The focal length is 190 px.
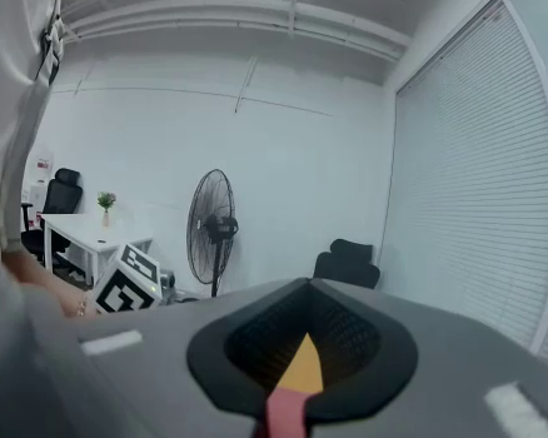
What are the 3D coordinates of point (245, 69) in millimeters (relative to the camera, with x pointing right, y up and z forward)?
(-332, 1428, 1513)

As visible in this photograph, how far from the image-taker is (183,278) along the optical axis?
1.67 metres

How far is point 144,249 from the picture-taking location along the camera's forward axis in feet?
5.46

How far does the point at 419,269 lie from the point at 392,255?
0.28 metres

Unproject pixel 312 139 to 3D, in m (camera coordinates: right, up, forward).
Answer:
(0.318, 0.684, 1.509)

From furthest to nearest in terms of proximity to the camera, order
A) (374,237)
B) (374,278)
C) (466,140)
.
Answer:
(374,237), (374,278), (466,140)

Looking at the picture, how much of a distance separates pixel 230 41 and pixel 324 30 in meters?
1.06

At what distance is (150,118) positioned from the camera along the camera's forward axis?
1619mm

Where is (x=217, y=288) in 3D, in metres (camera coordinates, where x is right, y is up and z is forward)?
(-0.430, -0.521, 1.416)

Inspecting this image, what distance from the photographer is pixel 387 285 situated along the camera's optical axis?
1.12 metres

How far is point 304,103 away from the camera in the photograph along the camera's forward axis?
1491 mm

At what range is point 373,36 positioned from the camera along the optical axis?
0.96 m

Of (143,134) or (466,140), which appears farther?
(143,134)

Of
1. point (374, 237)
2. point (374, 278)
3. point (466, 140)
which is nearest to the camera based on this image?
point (466, 140)

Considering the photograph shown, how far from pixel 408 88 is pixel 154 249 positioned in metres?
2.55

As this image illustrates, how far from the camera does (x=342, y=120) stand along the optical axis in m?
1.47

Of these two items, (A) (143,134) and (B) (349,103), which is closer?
(B) (349,103)

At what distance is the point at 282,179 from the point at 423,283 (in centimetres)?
124.1

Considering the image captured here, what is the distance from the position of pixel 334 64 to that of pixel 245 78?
0.91m

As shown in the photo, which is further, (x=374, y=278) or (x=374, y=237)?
(x=374, y=237)

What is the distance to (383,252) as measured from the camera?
4.030 ft

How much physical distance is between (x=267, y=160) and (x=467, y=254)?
58.23 inches

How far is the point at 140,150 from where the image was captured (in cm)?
164.6
